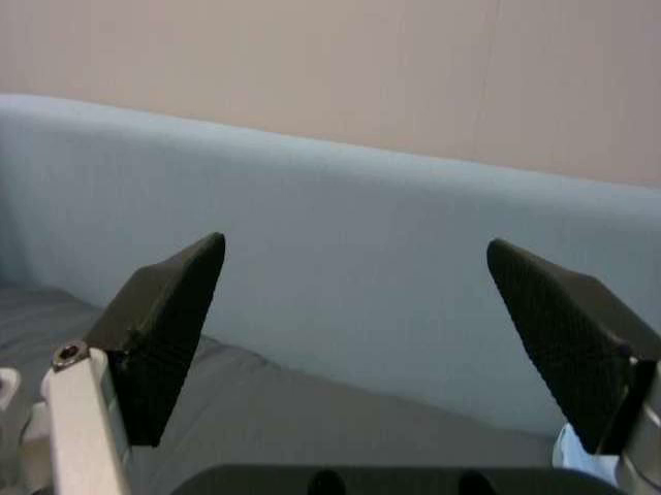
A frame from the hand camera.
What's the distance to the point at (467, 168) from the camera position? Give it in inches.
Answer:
Approximately 24.7 inches
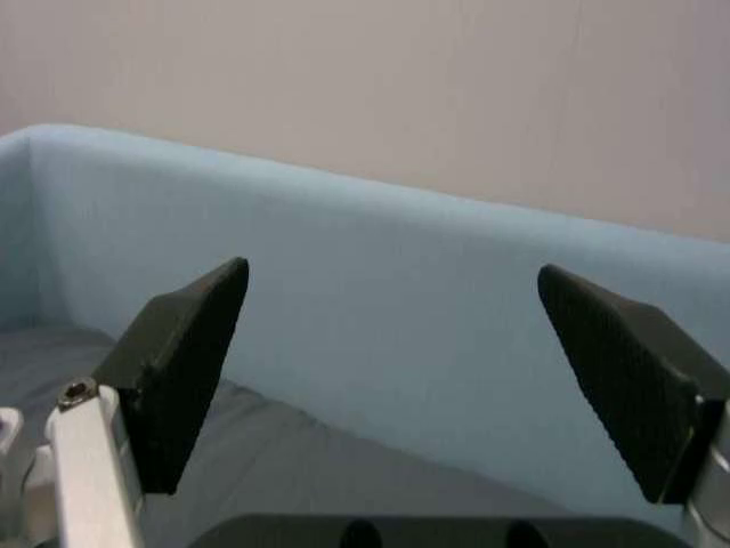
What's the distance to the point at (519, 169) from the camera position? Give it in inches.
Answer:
Approximately 28.0 inches
